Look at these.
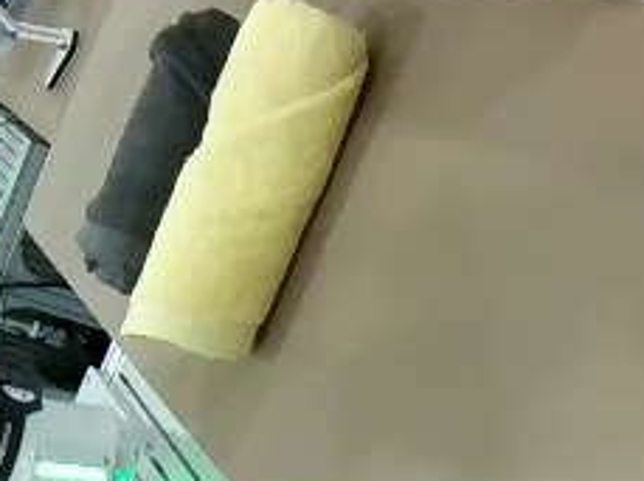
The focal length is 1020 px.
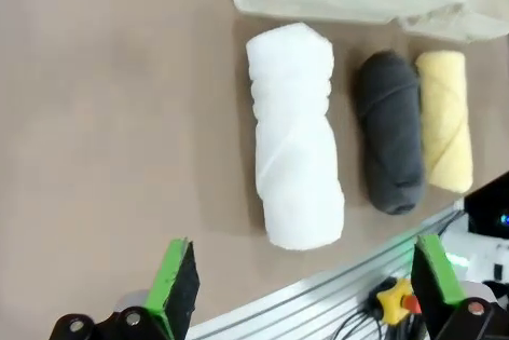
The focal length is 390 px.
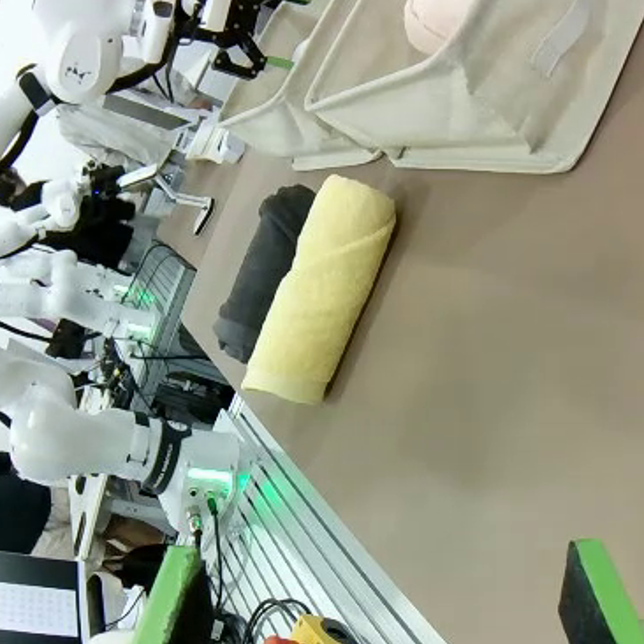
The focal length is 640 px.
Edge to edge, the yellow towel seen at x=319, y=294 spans 80 millimeters.
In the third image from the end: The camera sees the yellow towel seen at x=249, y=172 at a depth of 565 millimeters.
